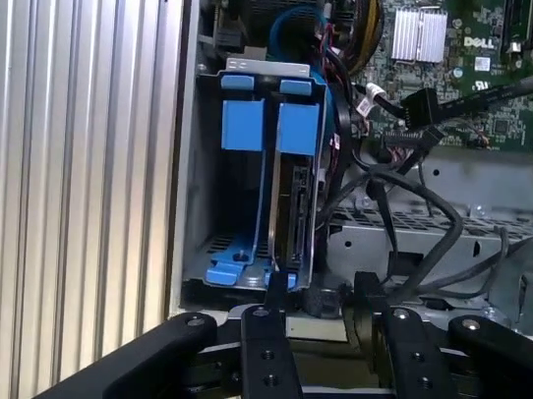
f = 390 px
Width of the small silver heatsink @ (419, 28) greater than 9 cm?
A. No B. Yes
A.

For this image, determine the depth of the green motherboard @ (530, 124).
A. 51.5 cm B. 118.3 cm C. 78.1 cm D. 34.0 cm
D.

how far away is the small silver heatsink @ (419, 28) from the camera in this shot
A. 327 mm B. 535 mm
A.

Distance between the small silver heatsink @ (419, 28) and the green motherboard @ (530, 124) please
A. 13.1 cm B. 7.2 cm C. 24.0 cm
A.

